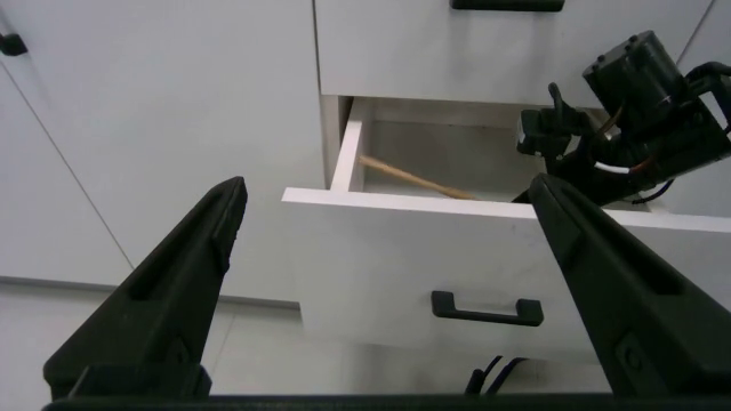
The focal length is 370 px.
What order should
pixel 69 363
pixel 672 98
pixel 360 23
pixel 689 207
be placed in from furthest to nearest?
pixel 689 207 > pixel 360 23 > pixel 672 98 > pixel 69 363

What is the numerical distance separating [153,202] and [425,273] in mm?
455

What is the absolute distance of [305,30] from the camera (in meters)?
0.39

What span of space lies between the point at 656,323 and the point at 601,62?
329 mm

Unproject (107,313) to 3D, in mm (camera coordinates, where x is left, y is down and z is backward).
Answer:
(51, 20, -74)

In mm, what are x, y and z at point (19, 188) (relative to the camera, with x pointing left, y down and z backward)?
(545, -41, -584)

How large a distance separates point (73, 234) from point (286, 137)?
0.46 m

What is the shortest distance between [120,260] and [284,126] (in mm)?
451

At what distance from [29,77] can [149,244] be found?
0.29m

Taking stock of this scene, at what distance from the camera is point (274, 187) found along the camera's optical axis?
1.755 feet

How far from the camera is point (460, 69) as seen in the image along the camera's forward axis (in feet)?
1.34

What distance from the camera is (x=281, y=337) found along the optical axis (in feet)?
2.44

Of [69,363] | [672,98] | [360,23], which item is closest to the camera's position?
[69,363]

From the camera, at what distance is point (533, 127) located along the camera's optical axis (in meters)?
0.33

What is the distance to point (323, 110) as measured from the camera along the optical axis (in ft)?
1.49

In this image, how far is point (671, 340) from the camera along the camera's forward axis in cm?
7.0

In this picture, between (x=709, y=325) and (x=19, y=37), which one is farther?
(x=19, y=37)

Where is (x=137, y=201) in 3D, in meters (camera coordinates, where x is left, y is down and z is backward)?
(0.354, -0.020, -0.577)

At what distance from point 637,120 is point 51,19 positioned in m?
0.60

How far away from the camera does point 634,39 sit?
0.30 meters

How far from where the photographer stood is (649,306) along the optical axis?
0.08m

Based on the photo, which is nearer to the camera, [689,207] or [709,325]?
[709,325]

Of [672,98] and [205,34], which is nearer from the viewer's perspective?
[672,98]
